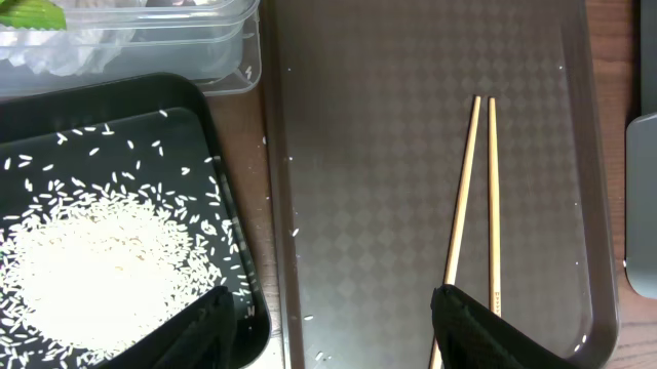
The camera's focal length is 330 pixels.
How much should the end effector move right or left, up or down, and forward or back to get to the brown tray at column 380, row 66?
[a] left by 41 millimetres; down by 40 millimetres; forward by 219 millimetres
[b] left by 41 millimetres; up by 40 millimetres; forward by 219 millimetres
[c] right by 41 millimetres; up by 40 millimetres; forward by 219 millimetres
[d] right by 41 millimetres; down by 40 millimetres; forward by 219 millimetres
c

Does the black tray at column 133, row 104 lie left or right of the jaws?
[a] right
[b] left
b

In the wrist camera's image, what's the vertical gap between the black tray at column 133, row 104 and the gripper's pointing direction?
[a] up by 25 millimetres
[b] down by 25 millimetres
a

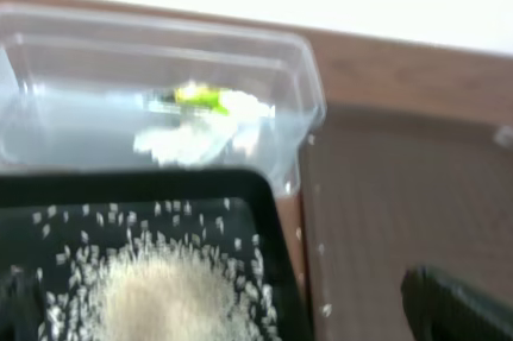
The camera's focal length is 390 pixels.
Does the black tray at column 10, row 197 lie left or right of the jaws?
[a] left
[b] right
a

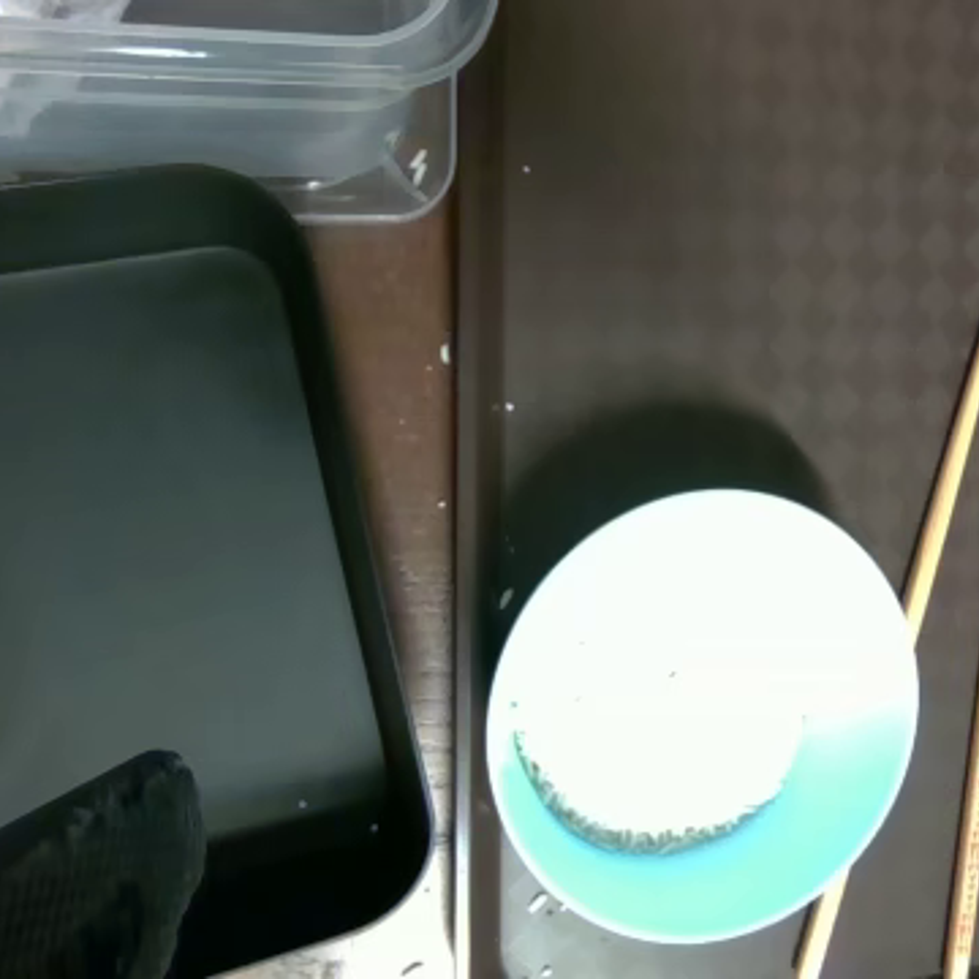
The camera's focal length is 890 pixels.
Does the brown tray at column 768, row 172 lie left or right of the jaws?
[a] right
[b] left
a

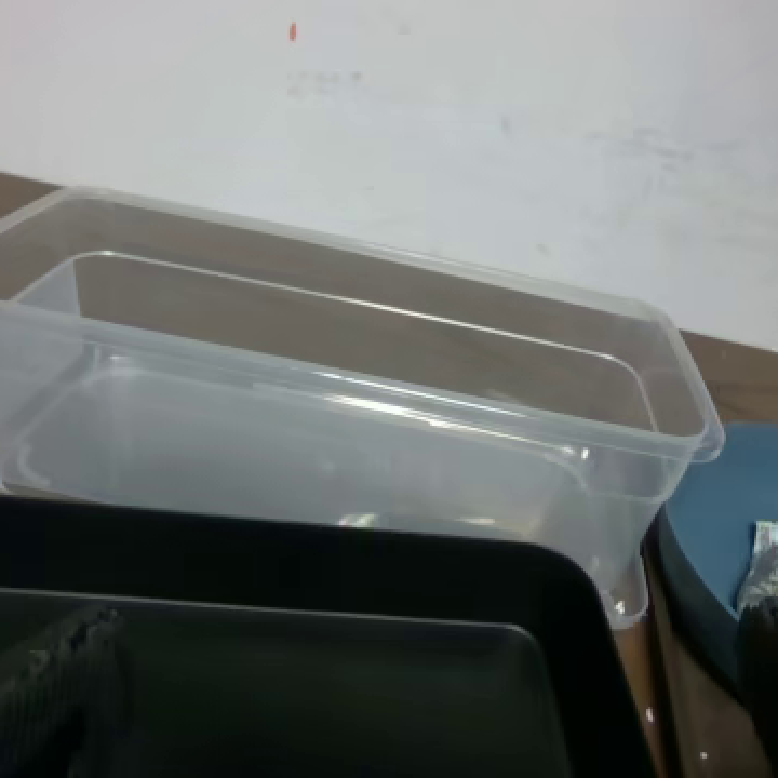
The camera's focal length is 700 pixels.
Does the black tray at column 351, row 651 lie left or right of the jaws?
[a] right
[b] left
b

